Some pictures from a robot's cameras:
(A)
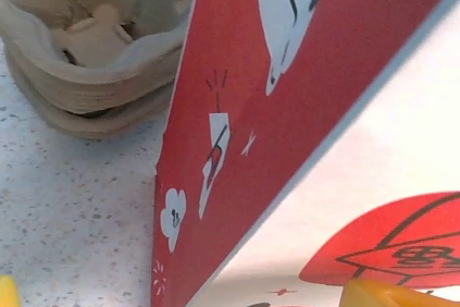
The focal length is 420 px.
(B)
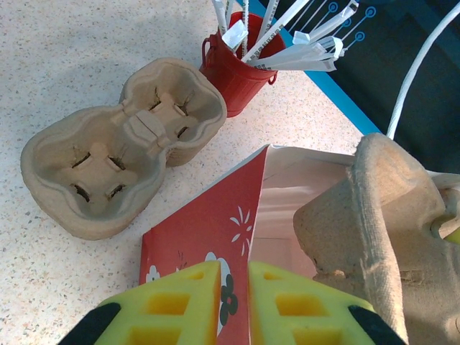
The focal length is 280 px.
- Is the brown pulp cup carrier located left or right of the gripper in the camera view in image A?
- left
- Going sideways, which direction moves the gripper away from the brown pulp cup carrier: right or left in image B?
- right
